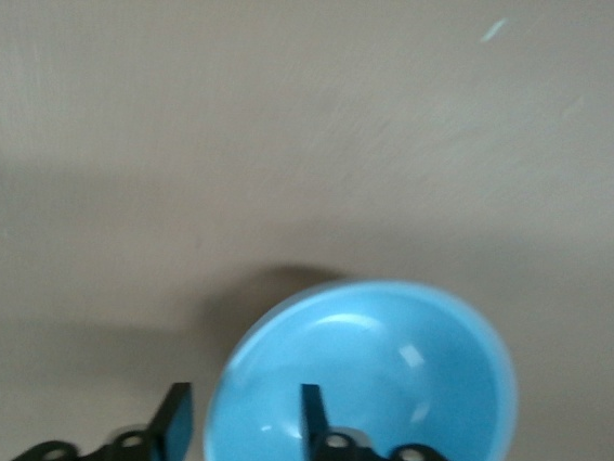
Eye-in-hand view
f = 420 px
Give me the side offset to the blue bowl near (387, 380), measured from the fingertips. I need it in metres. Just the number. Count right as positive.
+0.068
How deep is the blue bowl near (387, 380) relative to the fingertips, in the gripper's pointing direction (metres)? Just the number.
0.043
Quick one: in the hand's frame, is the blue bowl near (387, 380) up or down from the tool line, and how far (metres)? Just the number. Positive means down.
-0.002
